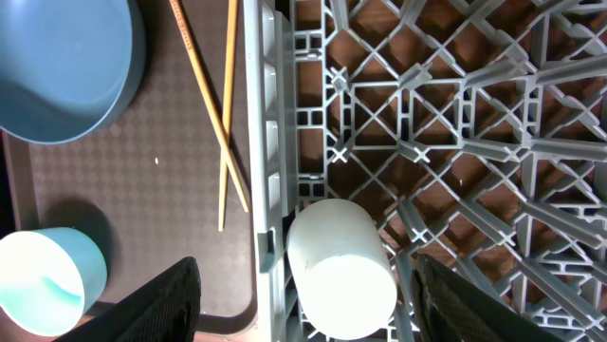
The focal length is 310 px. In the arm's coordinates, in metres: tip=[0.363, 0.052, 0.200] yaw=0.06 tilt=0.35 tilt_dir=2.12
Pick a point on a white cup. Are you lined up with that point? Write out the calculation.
White cup: at (338, 260)
Spot straight below the gripper: (338, 182)
Gap right in the picture ≈ 0.007 m
Gap up in the picture ≈ -0.027 m
Picture right, in the arm's axes = (cos(yaw), sin(yaw)) = (cos(0.06), sin(0.06)) = (0.998, 0.060)
Picture up, in the arm's axes = (-sin(yaw), cos(yaw)) = (-0.060, 0.998)
Move = gap right × picture right + gap up × picture up = 0.007 × (0.998, 0.060) + (-0.027) × (-0.060, 0.998) = (0.009, -0.027) m
New position = tip + move = (0.363, 0.052) + (0.009, -0.027) = (0.372, 0.025) m
Distance to move = √(0.009² + (-0.027)²) = 0.028 m
Lined up (within 0.02 m)? 0.028 ≥ 0.02, so no
